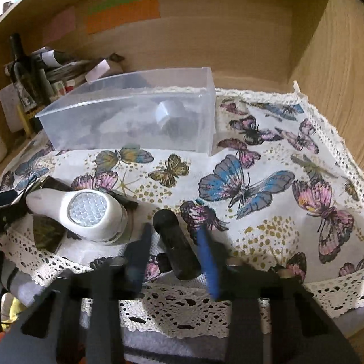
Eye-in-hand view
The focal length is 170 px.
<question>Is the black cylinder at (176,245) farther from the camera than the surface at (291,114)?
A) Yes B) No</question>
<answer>B</answer>
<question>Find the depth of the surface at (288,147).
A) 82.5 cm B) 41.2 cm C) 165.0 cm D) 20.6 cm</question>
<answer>D</answer>
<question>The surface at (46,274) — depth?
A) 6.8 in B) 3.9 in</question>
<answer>B</answer>
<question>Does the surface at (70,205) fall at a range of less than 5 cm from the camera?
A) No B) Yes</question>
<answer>A</answer>
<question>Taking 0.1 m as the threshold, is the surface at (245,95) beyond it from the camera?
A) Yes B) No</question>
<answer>A</answer>
